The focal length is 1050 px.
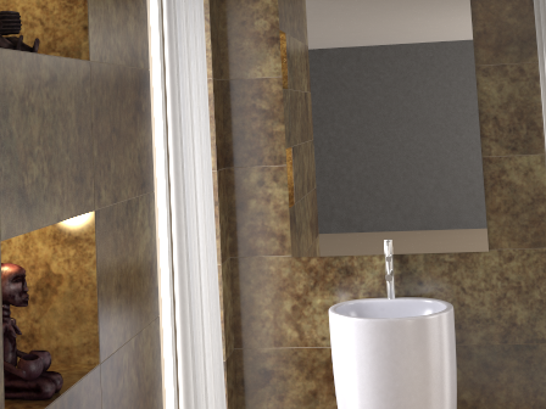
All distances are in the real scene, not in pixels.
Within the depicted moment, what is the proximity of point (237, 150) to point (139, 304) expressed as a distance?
4.80ft

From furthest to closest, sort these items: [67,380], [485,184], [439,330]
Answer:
[485,184], [439,330], [67,380]

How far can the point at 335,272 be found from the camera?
4.31 meters

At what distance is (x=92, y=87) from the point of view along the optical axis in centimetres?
254

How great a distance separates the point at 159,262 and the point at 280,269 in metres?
0.50

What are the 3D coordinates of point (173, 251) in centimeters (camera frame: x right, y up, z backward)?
(-38, -17, -415)

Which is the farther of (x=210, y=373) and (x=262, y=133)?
(x=262, y=133)

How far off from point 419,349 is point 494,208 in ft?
2.25

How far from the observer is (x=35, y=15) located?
2.53 metres

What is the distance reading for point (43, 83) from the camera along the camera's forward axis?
2204 mm

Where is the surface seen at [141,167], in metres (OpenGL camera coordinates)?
(-0.37, 0.11, -3.00)

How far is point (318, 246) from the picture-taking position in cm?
430

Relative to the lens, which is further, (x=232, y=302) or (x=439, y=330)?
(x=232, y=302)

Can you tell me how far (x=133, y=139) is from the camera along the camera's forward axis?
2914 millimetres

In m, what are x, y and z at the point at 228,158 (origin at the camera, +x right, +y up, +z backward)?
(-0.18, 0.19, -4.32)

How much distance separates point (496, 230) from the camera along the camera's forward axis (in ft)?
13.8

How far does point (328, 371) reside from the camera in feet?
14.3

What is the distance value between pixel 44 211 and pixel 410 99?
227 centimetres

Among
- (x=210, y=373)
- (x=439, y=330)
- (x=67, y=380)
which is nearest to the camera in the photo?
(x=67, y=380)

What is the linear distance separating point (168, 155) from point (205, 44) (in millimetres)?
588

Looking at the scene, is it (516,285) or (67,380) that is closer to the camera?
(67,380)

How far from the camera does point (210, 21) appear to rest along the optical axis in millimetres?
4083

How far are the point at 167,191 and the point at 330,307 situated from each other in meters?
0.76
